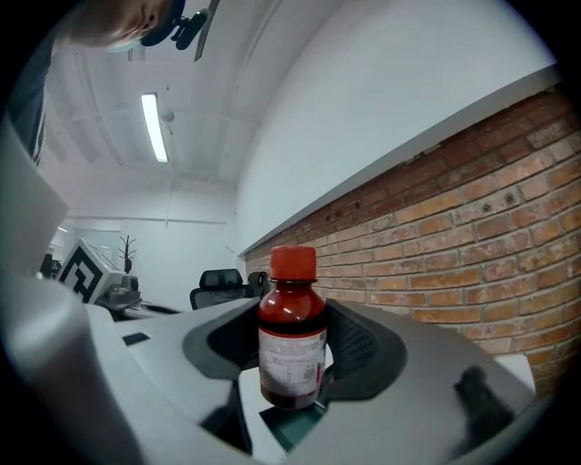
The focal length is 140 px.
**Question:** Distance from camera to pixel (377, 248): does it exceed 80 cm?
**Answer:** No

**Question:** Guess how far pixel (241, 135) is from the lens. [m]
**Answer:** 1.891 m

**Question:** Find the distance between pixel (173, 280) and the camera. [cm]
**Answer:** 203.1 cm

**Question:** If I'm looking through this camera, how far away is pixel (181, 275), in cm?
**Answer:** 212.6 cm

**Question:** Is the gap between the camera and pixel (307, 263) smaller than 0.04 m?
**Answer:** No

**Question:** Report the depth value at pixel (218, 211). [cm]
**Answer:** 279.1 cm

